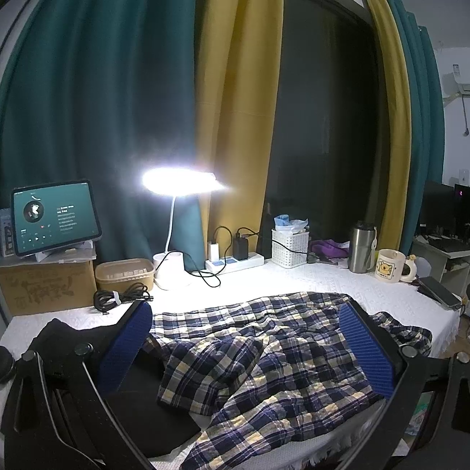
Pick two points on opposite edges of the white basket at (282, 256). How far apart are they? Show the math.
Real size ≈ 11.4 cm
Edges: (271, 248), (307, 250)
Size in pixels = √((307 − 271)² + (250 − 248)²) = 36 px
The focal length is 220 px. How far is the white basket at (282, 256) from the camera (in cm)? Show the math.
Distance from the camera = focal length × real size ÷ size in pixels = 220 × 11.4 ÷ 36 = 69.7 cm
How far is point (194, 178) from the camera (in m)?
0.417
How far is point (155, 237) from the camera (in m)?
0.532
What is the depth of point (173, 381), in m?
0.234
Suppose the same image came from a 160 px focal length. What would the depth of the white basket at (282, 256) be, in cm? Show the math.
Distance from the camera = focal length × real size ÷ size in pixels = 160 × 11.4 ÷ 36 = 50.7 cm
